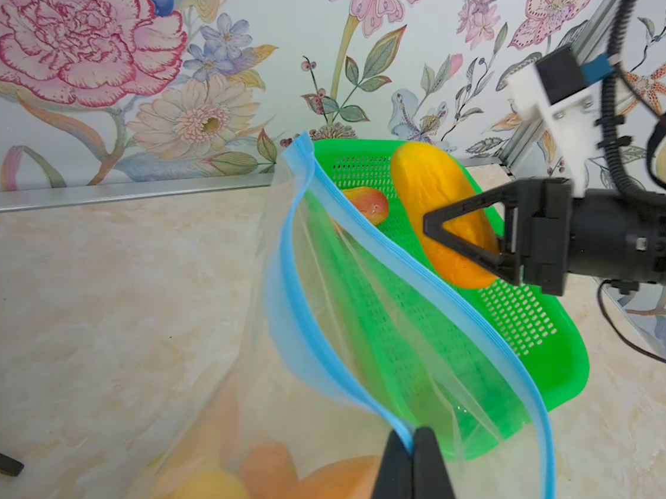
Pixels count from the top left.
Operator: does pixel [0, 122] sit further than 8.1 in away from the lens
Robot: Yep.
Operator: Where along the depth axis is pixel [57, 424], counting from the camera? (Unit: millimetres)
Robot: Approximately 364 mm.
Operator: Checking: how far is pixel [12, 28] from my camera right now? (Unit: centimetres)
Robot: Approximately 38 cm.
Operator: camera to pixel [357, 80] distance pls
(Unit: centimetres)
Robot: Approximately 55 cm.
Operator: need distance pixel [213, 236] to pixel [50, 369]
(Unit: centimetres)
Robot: Approximately 18 cm.
